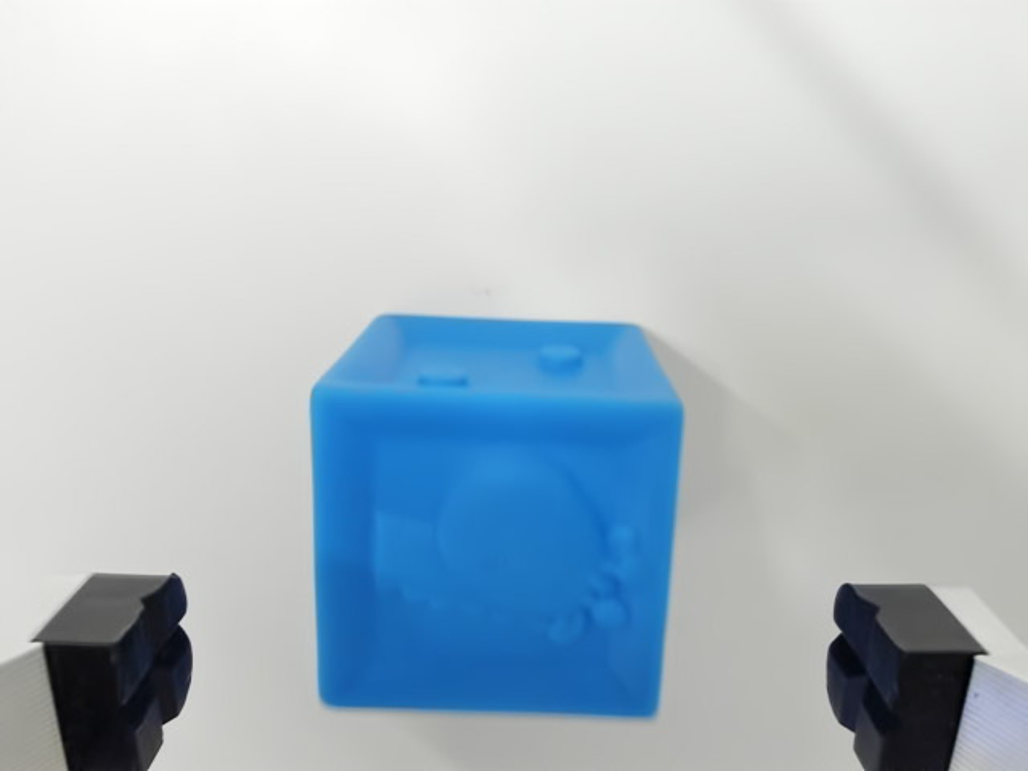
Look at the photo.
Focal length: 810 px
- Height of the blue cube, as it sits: 5 centimetres.
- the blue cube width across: 5 centimetres.
